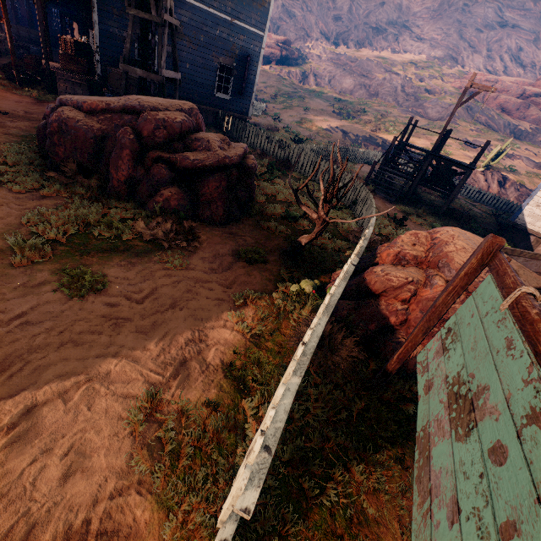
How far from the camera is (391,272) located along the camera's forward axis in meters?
4.24

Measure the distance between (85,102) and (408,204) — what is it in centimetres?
1338

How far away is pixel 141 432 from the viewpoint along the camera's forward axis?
2.56 meters

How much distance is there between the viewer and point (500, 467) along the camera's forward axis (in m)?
1.30

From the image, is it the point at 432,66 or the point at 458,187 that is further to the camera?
the point at 432,66

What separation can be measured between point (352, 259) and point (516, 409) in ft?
10.9

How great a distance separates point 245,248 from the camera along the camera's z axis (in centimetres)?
580

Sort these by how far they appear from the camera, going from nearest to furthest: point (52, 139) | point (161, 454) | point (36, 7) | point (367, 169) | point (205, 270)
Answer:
point (161, 454)
point (205, 270)
point (52, 139)
point (36, 7)
point (367, 169)

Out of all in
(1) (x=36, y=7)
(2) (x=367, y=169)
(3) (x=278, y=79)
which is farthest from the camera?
(3) (x=278, y=79)

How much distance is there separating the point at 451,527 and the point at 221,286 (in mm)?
3833

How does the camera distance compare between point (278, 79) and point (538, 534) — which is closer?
point (538, 534)

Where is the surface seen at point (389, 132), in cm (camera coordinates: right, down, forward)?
(1362, -1586, 3103)

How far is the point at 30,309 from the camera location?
3.30 meters

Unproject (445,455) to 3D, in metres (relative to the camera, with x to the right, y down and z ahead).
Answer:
(1.10, 1.16, 1.70)

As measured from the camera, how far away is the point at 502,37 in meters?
52.1

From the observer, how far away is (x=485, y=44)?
170 ft

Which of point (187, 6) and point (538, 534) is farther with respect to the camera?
point (187, 6)

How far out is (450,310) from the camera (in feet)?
12.6

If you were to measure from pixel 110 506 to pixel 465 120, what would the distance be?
49.1m

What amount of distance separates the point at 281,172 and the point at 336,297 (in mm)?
9082

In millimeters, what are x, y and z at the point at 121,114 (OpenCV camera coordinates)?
(-3253, -3401, 5898)

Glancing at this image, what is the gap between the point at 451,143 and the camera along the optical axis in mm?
29141

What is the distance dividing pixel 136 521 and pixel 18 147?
864cm
